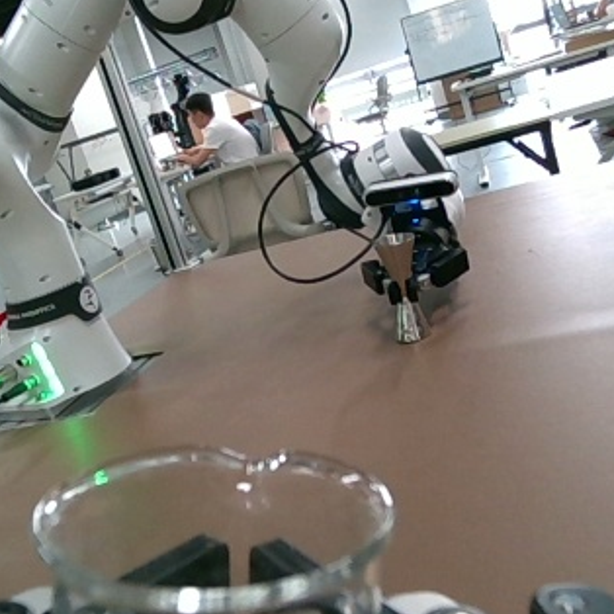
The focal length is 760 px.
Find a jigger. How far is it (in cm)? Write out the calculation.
Pixel: (395, 249)
Edges: (393, 232), (412, 342)
Size in pixels = sqrt((412 - 393)**2 + (342 - 232)**2) = 112 px
Physical size ~ 12.5 cm
Depth = focal length * physical size / size in pixels = 760 * 12.5 / 112 = 84.8 cm
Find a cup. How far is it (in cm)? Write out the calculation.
Pixel: (218, 607)
Edges: (55, 595), (380, 595)
Size in pixels = 380 - 55 = 325 px
Physical size ~ 4.6 cm
Depth = focal length * physical size / size in pixels = 760 * 4.6 / 325 = 10.8 cm
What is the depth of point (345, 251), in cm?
137.4
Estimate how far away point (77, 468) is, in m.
0.793
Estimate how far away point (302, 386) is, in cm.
82.5
